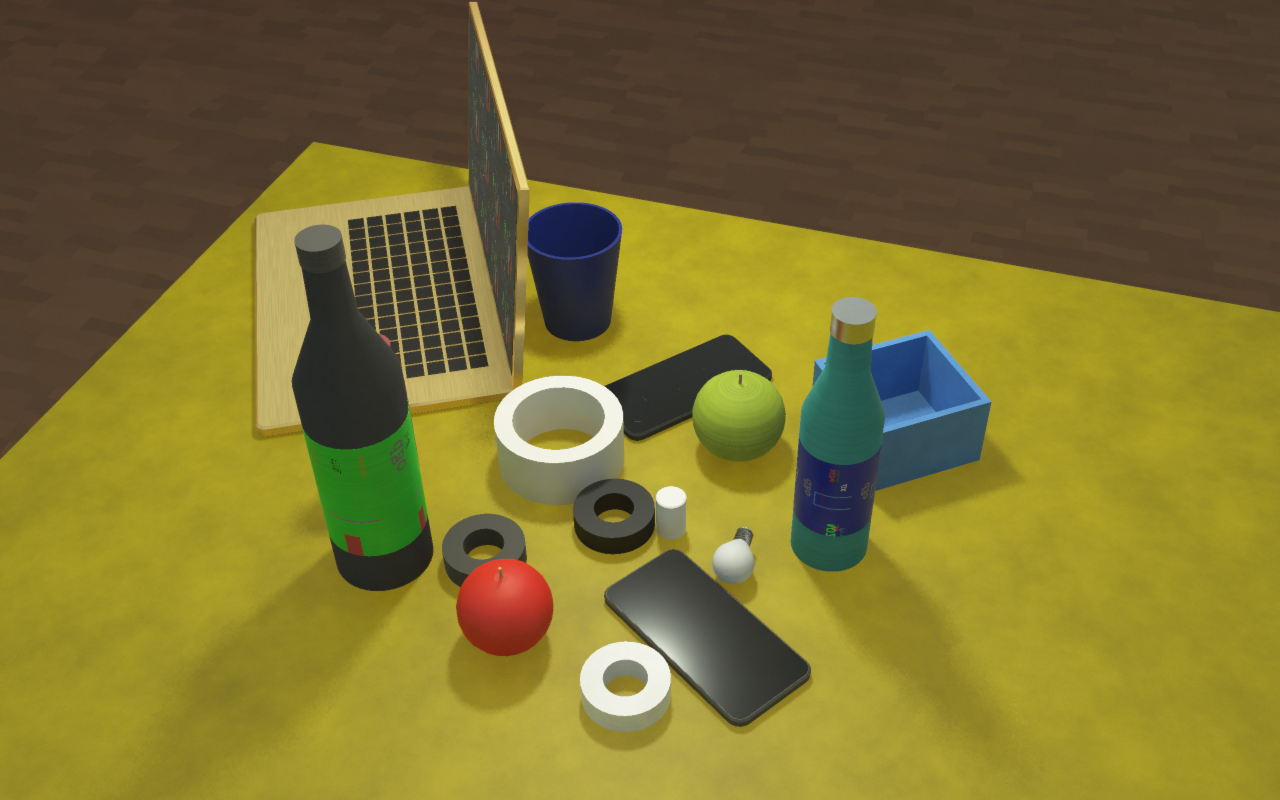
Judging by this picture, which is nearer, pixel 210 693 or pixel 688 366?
pixel 210 693

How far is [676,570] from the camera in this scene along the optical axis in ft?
3.427

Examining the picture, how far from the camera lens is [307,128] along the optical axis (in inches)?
121.56

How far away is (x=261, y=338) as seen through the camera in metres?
1.259

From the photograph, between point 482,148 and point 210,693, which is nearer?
point 210,693

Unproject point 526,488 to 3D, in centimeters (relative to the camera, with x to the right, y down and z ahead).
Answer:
(-9.2, 7.2, 110.7)

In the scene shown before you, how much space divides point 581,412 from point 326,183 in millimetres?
493

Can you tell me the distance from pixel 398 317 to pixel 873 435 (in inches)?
20.13

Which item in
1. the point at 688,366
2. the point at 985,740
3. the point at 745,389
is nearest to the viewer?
the point at 985,740

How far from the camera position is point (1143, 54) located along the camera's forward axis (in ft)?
10.744

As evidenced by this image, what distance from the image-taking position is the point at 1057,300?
129.9 cm

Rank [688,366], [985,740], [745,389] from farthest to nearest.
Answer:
[688,366]
[745,389]
[985,740]

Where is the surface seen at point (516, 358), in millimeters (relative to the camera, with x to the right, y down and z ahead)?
(-106, -36, 1177)

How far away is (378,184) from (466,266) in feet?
0.669

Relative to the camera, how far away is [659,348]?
1257 millimetres

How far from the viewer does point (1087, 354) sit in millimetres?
1239

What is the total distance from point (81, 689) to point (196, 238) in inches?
76.09

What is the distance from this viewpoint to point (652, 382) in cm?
120.9

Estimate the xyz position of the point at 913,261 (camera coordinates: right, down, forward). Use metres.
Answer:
(0.270, -0.137, 1.350)

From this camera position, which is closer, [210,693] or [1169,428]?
[210,693]

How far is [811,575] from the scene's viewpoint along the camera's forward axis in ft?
3.443

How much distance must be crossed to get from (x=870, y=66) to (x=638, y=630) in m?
2.510

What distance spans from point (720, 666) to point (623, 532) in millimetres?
140
